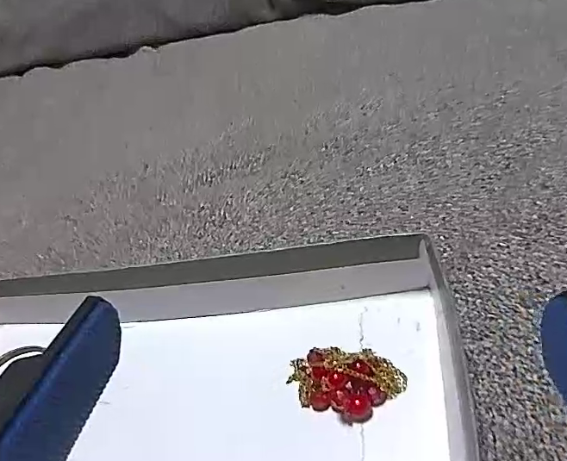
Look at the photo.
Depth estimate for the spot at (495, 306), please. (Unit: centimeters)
22.7 cm
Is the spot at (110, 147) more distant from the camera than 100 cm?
no
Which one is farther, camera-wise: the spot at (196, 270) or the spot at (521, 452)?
the spot at (196, 270)
